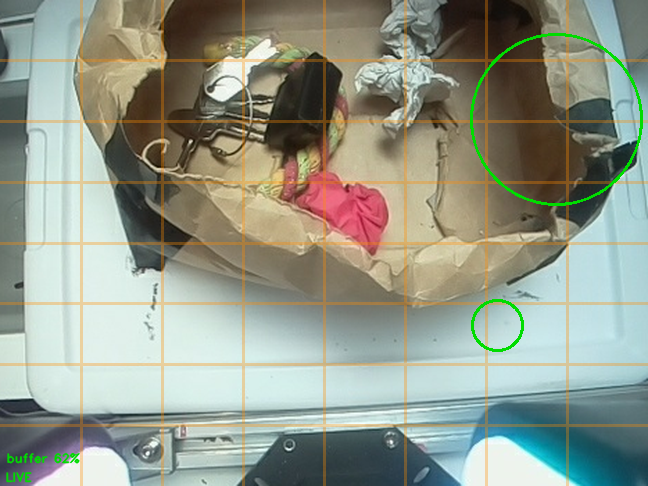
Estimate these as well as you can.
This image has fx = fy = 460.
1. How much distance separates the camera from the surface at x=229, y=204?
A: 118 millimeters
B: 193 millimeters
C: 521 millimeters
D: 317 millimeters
B
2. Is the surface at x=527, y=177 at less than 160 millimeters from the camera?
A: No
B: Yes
A
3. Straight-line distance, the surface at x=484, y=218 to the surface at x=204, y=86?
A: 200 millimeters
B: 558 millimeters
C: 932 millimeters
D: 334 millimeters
A
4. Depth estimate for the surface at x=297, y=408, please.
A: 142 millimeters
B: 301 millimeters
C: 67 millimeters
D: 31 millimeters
B
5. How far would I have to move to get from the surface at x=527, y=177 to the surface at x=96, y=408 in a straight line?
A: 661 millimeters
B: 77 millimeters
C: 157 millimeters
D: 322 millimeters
D
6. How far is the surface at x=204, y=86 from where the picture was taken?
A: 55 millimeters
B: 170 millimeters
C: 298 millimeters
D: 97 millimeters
C
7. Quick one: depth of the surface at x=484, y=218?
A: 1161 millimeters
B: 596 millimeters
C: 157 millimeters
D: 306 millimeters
D
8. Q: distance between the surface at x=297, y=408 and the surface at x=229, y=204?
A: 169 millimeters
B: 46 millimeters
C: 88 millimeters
A
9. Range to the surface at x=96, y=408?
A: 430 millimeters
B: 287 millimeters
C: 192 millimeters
B
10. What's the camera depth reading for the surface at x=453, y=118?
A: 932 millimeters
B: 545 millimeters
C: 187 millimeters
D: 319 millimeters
D
